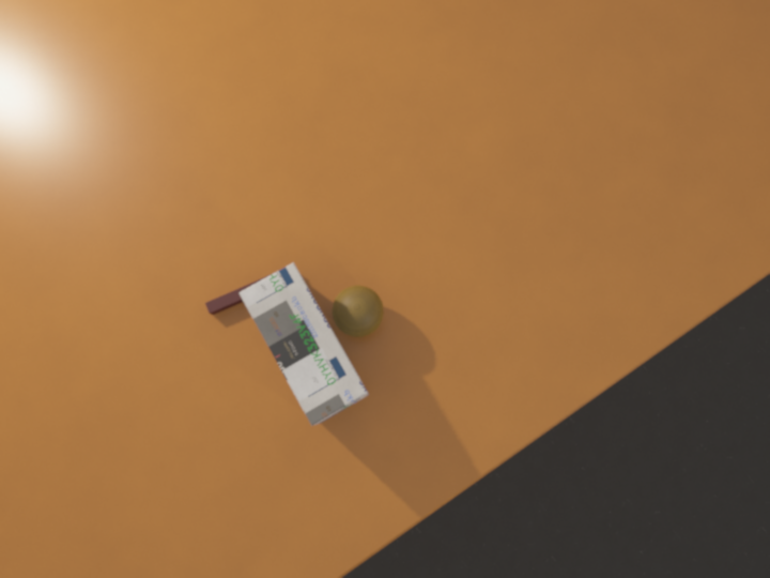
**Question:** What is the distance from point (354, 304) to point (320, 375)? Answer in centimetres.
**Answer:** 6.3 cm

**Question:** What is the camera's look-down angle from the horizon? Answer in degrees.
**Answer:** 79 degrees

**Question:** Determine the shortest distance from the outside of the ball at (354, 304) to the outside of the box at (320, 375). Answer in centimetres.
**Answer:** 0.5 cm

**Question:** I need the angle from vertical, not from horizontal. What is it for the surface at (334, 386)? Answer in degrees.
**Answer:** 90 degrees

